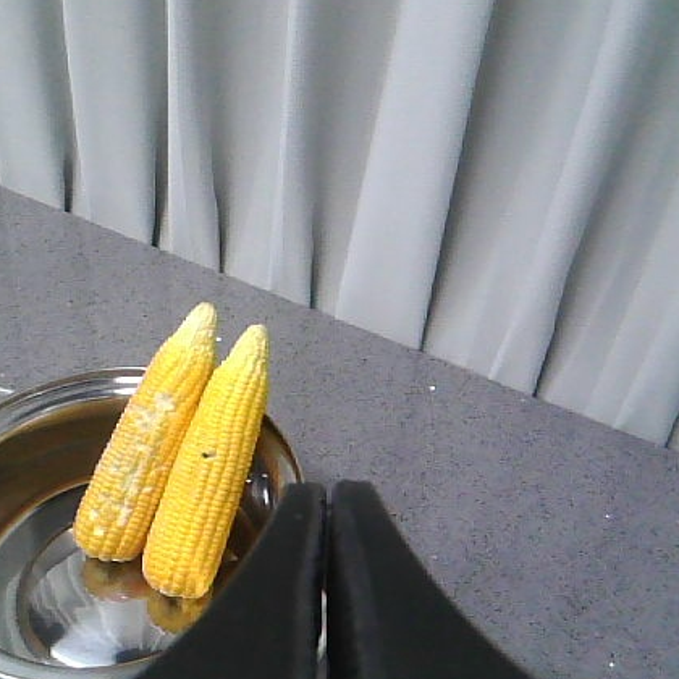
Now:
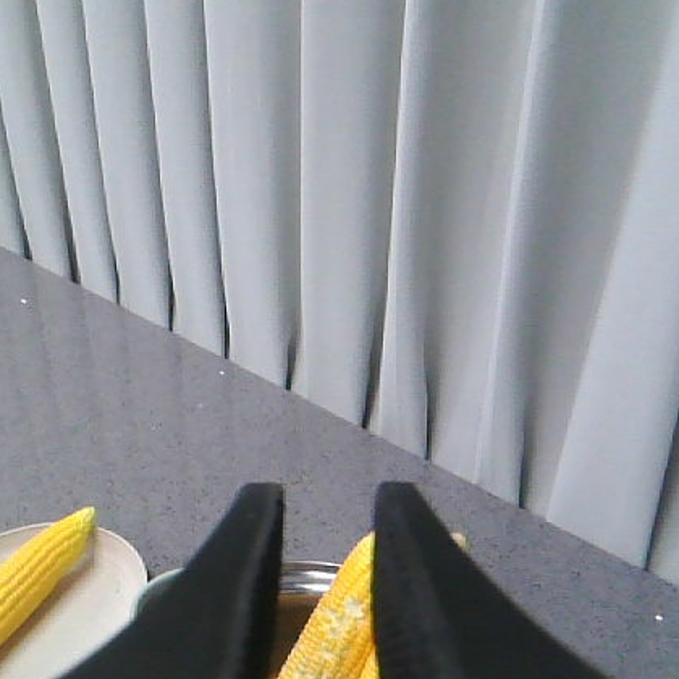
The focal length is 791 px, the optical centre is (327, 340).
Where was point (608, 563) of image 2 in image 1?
[390, 348]
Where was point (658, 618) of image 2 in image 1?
[432, 388]
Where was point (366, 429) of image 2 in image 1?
[157, 246]
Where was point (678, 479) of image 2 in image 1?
[447, 267]
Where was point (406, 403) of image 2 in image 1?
[196, 216]
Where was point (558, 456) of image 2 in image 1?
[344, 257]
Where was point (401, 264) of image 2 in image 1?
[180, 66]
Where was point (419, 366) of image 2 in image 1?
[207, 177]
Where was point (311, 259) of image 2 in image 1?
[80, 63]
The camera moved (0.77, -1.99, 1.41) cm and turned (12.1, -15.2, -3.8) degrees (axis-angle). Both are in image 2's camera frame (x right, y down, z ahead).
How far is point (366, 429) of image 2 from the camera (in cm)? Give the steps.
In image 1: (157, 246)
Lens distortion: small
Corrected for the turn = (157, 246) rotated by (-12.1, 15.2, 3.8) degrees = (371, 411)
Shift in y = 411 − 429 = -18 px
Pixels from centre = 411 − 340 = 71 px
Depth = (focal length × move down − pixels from centre × move ahead) ÷ shift = (791 × (-1.99) − 71 × 1.41) ÷ (-18) = (-1574.09 − 100.11) ÷ (-18) = -1674.2 ÷ (-18) = 93.0 cm
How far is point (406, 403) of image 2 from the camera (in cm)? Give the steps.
In image 1: (196, 216)
Lens distortion: small
Corrected for the turn = (196, 216) rotated by (-12.1, 15.2, 3.8) degrees = (411, 384)
Shift in y = 384 − 403 = -19 px
Pixels from centre = 384 − 340 = 44 px
Depth = (focal length × move down − pixels from centre × move ahead) ÷ shift = (791 × (-1.99) − 44 × 1.41) ÷ (-19) = (-1574.09 − 62.04) ÷ (-19) = -1636.13 ÷ (-19) = 86.1 cm
